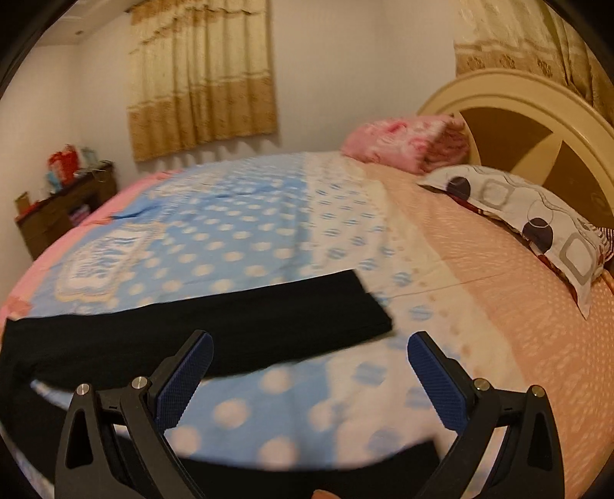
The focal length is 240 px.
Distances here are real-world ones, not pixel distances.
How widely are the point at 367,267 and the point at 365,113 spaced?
2.07 m

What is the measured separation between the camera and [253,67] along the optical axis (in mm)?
1452

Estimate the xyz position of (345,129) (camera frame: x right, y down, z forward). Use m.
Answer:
(0.337, -1.239, 1.901)

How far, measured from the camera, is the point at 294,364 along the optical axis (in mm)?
228

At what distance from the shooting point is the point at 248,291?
1.042ft

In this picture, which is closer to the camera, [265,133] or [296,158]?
[296,158]

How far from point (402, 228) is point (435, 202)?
0.20 meters

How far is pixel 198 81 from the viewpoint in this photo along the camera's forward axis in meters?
1.44

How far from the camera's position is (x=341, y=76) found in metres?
1.60

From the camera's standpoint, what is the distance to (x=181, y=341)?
0.25 meters

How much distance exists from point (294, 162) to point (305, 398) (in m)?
1.01

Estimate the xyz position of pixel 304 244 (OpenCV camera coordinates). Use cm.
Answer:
(-0.9, -3.5, 41.6)

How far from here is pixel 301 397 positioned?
0.644ft

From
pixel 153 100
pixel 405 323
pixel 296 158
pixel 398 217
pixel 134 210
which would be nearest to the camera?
pixel 405 323

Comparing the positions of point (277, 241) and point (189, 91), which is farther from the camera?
point (189, 91)

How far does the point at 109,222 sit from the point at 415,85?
199.1cm

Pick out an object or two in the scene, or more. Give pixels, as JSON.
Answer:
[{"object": "patterned pillow", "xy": [537, 227]}]

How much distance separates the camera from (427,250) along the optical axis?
0.39 meters
